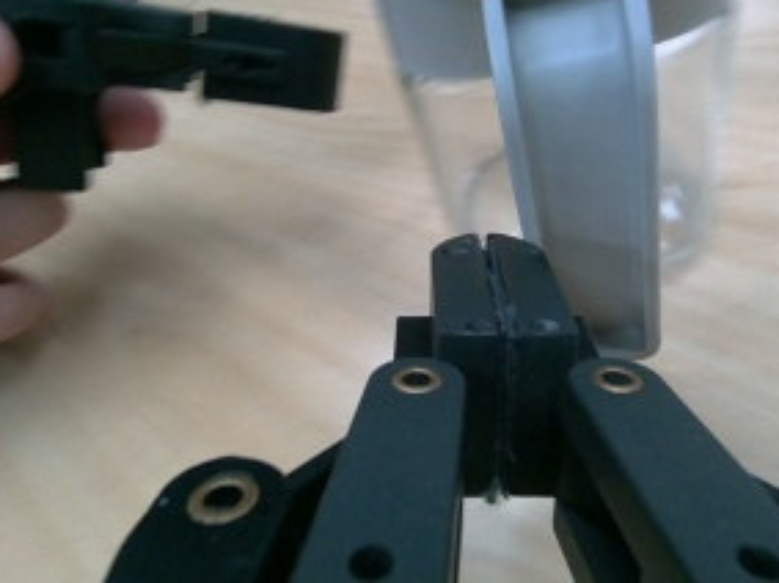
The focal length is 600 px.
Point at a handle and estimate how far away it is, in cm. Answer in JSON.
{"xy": [571, 39], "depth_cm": 9.5}
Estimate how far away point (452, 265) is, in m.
0.098
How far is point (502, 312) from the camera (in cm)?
8.5
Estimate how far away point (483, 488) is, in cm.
8.2
